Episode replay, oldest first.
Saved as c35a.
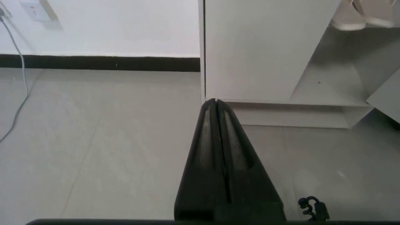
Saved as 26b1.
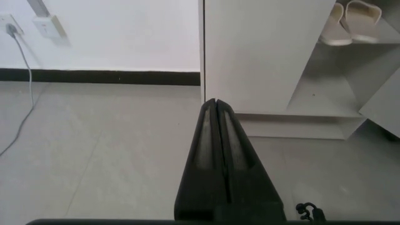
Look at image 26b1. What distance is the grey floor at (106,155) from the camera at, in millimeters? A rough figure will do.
639
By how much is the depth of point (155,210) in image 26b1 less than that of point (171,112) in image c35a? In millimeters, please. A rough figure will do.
155
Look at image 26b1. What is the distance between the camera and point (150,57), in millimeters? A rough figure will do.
737
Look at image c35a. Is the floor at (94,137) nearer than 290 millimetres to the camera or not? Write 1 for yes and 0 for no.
0
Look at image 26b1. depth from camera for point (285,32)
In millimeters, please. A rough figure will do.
388
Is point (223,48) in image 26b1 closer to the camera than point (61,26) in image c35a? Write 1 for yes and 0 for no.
1
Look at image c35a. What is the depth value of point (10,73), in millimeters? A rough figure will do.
811
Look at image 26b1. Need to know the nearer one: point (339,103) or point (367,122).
point (339,103)
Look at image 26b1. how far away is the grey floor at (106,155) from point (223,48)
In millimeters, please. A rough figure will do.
483
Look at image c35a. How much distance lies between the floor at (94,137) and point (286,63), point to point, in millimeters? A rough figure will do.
590
